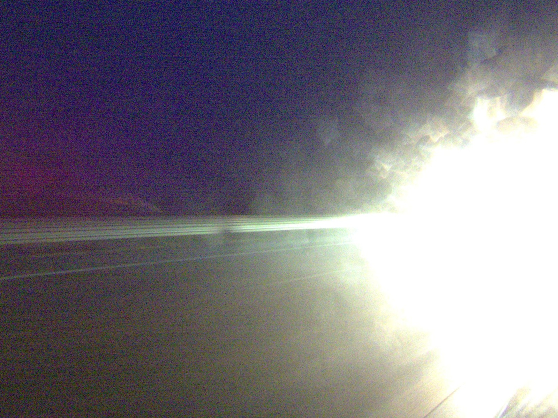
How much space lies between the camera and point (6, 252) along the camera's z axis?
9.50m

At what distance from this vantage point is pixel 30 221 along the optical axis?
9.84m

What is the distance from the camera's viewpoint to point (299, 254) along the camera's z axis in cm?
1098

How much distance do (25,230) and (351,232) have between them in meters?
16.1

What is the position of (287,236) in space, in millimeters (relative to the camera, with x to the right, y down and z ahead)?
(383, 1308, 17179)

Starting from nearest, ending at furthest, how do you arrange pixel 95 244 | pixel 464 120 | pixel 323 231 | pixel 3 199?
pixel 464 120 → pixel 3 199 → pixel 95 244 → pixel 323 231

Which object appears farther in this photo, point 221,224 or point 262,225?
point 262,225

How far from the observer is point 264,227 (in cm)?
1633

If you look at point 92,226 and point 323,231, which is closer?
point 92,226

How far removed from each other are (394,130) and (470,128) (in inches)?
21.7

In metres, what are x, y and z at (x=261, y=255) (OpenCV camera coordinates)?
(-0.55, 1.36, 10.38)

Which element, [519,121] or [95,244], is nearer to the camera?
[519,121]

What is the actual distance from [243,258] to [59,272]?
5.77 meters

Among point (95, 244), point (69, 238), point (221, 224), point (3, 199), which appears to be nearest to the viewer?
point (3, 199)

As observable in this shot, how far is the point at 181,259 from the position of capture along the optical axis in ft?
30.8

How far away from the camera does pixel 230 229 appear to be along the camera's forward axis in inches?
586

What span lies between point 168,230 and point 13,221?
485cm

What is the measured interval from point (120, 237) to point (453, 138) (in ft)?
37.6

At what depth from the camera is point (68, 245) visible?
34.8 feet

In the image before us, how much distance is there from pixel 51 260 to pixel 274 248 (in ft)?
23.2

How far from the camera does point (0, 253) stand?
941 centimetres

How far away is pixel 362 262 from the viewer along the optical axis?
375 inches

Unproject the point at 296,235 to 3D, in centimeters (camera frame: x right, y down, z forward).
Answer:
(87, 131, 1770)
